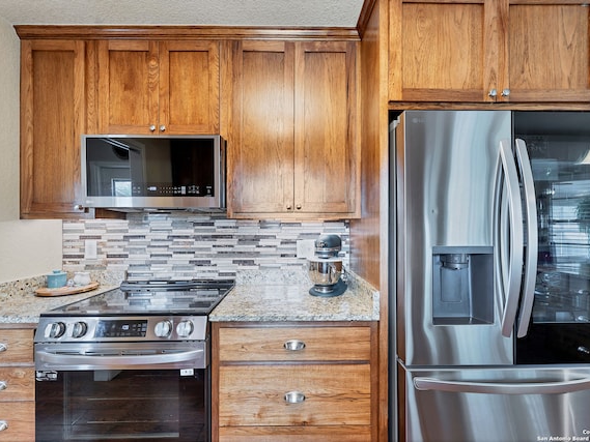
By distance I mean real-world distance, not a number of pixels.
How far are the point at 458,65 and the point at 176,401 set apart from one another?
1.87 meters

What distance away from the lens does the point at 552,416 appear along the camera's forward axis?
136 centimetres

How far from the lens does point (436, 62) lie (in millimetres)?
1471

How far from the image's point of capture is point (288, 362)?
149 cm

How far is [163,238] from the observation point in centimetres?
218

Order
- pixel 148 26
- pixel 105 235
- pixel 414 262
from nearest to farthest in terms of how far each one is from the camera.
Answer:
pixel 414 262, pixel 148 26, pixel 105 235

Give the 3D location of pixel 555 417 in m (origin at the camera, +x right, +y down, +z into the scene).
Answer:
(1.03, 0.78, 1.36)

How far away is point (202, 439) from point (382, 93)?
166 cm

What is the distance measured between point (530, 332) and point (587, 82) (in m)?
1.10

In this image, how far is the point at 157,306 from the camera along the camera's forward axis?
1.65 metres

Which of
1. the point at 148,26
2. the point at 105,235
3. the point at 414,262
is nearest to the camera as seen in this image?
the point at 414,262

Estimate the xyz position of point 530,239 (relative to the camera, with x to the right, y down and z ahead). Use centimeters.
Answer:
(87, 7, 127)

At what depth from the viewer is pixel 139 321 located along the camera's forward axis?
1.49 metres

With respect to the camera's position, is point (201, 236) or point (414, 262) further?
point (201, 236)

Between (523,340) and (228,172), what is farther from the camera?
(228,172)

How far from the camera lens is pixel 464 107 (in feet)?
4.93

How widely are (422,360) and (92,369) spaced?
1.35 meters

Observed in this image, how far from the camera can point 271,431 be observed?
148cm

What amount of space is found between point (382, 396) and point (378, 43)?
5.01 ft

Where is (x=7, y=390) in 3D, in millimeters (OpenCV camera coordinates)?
(-1229, 727, 1469)

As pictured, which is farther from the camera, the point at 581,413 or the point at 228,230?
the point at 228,230

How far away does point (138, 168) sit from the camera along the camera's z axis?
174 cm

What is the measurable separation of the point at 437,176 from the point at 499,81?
21.2 inches
